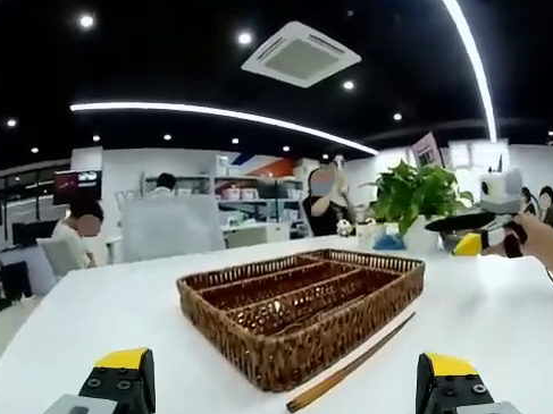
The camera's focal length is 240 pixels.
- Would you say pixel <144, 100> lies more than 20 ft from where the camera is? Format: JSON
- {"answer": false}
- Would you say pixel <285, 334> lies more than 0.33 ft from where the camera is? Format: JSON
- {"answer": true}
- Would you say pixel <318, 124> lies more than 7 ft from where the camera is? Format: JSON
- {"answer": true}
